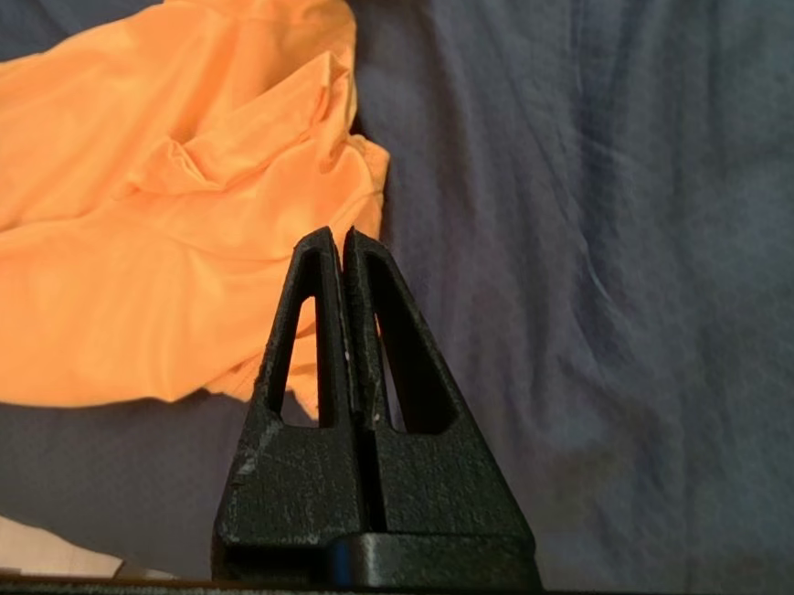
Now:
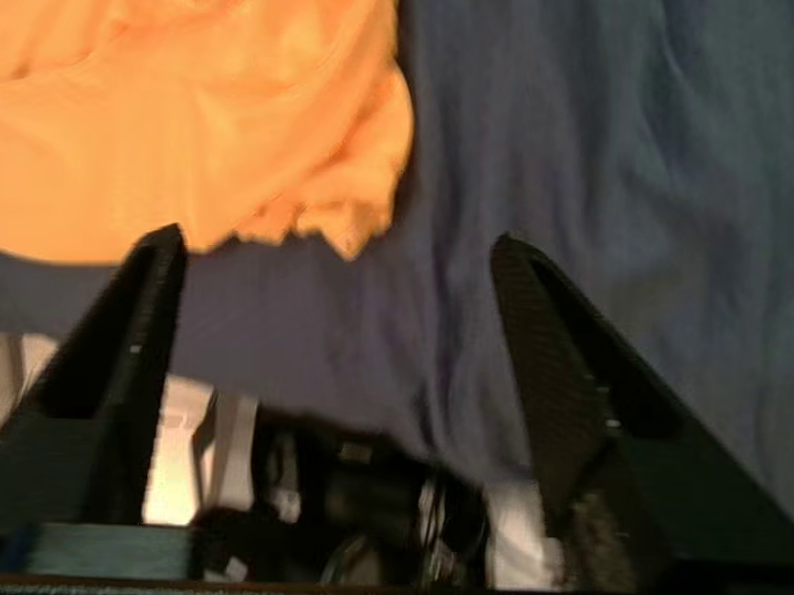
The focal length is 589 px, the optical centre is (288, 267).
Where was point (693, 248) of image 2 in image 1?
[622, 430]
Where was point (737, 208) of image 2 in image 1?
[654, 398]
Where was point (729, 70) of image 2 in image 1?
[637, 290]
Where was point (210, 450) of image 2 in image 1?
out of view
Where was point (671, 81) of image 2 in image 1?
[595, 293]
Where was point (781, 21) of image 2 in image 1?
[670, 259]
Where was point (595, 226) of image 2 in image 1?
[540, 405]
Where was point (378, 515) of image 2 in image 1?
out of view
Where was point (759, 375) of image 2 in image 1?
[686, 551]
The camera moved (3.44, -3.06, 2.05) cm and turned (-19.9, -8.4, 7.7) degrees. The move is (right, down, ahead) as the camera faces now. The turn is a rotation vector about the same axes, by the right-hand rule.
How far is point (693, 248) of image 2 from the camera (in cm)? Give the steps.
In image 1: (622, 430)
Lens distortion: small
Corrected for the turn = (622, 430) rotated by (19.9, 8.4, -7.7) degrees = (745, 172)
Parallax in y = 172 − 248 = -76 px
Pixels from centre = 172 − 267 = -95 px
Depth = (focal length × move down − pixels from centre × move ahead) ÷ parallax = (589 × (-3.06) − (-95) × 2.05) ÷ (-76) = (-1802.34 − (-194.75)) ÷ (-76) = -1607.59 ÷ (-76) = 21.2 cm
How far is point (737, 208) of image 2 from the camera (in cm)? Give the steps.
In image 1: (654, 398)
Lens distortion: small
Corrected for the turn = (654, 398) rotated by (19.9, 8.4, -7.7) degrees = (788, 132)
Parallax in y = 132 − 208 = -76 px
Pixels from centre = 132 − 267 = -135 px
Depth = (focal length × move down − pixels from centre × move ahead) ÷ parallax = (589 × (-3.06) − (-135) × 2.05) ÷ (-76) = (-1802.34 − (-276.75)) ÷ (-76) = -1525.59 ÷ (-76) = 20.1 cm
